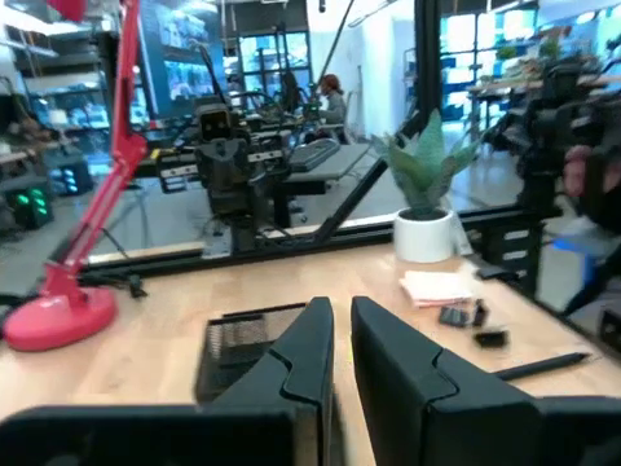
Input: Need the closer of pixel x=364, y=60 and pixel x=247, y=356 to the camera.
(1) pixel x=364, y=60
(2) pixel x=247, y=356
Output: (2)
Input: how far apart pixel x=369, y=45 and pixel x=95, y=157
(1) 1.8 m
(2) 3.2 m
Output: (2)
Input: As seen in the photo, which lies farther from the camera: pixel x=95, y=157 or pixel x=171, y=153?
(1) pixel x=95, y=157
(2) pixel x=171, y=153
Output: (1)
